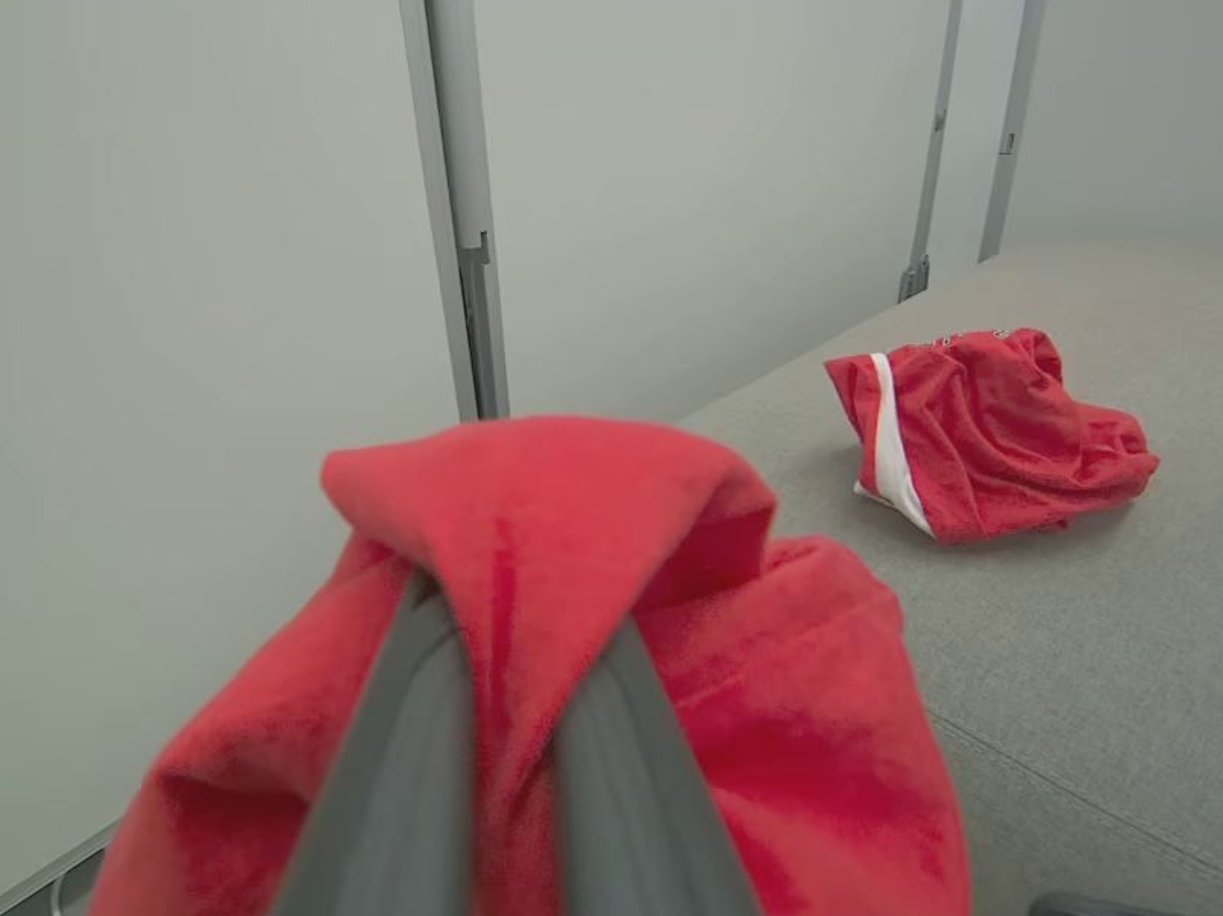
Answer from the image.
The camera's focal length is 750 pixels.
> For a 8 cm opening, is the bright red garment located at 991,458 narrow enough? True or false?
False.
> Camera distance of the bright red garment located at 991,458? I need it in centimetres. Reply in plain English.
In camera coordinates, the bright red garment located at 991,458 has a depth of 45.3 cm.
